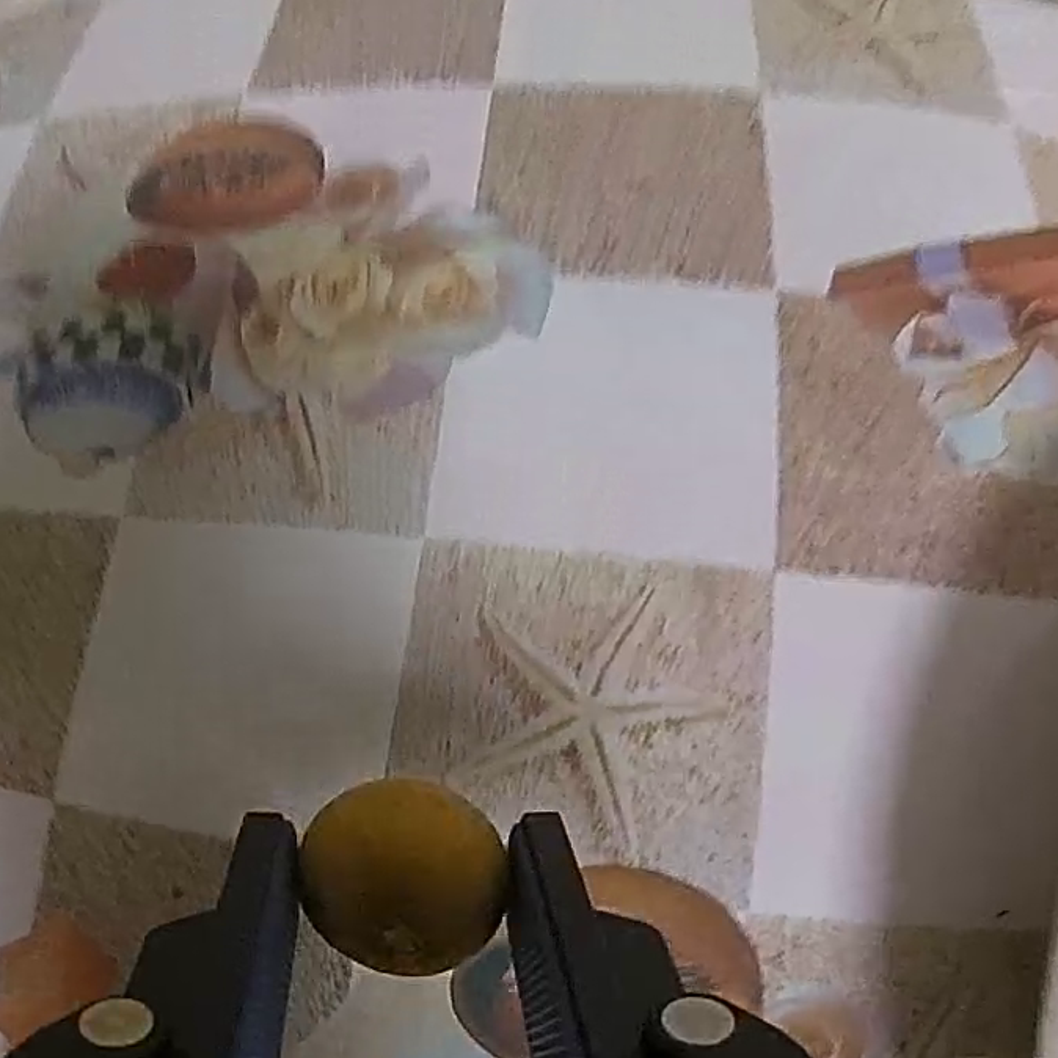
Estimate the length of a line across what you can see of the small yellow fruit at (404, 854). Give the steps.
Real size: about 2.5 cm
Opposite edges: (404, 779), (404, 975)
Size in pixels = 975 - 779 = 196 px
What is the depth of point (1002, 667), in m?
0.15
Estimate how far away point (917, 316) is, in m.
0.17
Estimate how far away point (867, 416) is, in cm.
17.1
